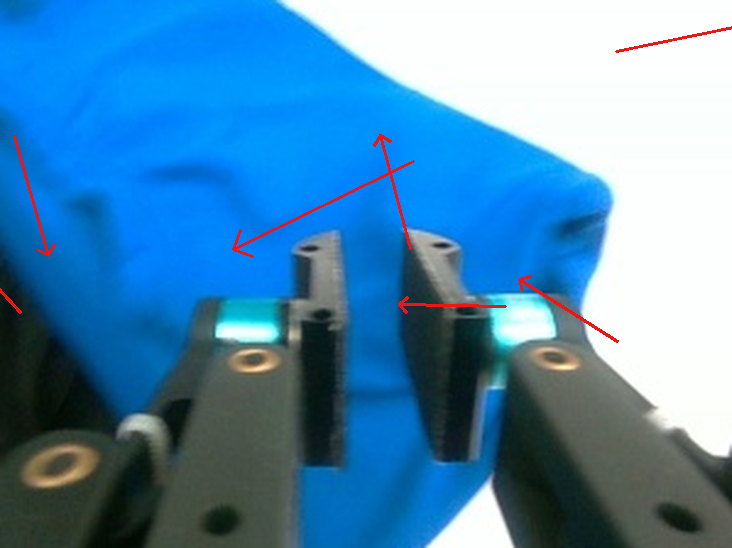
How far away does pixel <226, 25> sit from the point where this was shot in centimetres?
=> about 24.5 cm
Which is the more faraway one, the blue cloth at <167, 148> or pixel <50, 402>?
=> pixel <50, 402>
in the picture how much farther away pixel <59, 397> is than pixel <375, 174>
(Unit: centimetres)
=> about 10.7 cm
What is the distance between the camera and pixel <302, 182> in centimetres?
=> about 20.7 cm
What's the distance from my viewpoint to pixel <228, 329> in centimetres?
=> about 8.2 cm
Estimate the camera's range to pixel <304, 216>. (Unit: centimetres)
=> about 20.0 cm
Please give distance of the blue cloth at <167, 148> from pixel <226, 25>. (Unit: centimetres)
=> about 7.4 cm
